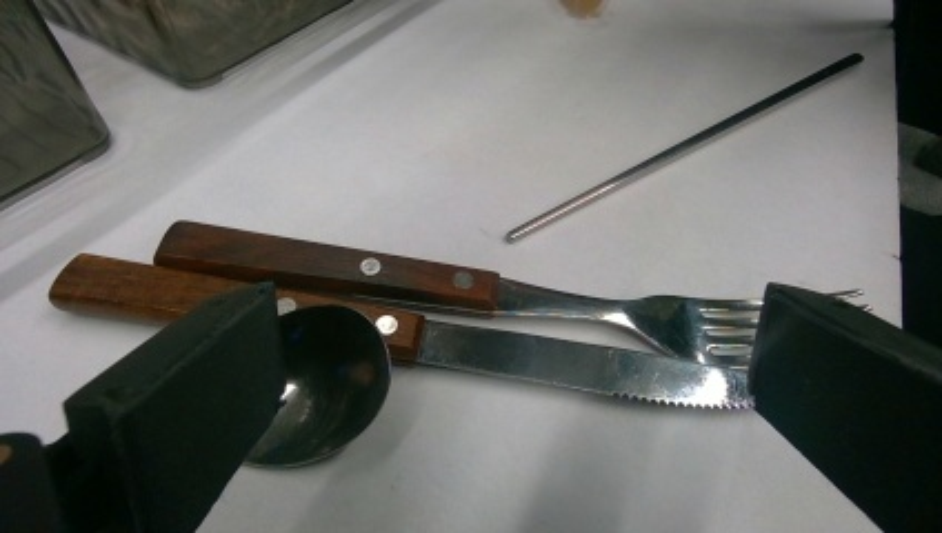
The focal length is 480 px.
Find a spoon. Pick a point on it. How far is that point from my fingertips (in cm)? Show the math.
Where the fingertips would meet: at (514, 293), depth ≈ 11.2 cm
Spoon: at (334, 352), depth ≈ 11.6 cm
Forward = object depth - fingertip depth = 11.6 - 11.2 = 0.4 cm
Right of the fingertips ≈ -4.3 cm
Down from the fingertips ≈ 1.4 cm
Total distance = √(forward² + right² + down²) = √(0.4² + (-4.3)² + 1.4²) = 4.5 cm
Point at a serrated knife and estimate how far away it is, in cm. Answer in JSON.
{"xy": [103, 285], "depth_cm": 12.4}
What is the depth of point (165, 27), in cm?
17.3
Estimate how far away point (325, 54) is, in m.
0.217
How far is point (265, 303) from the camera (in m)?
0.080
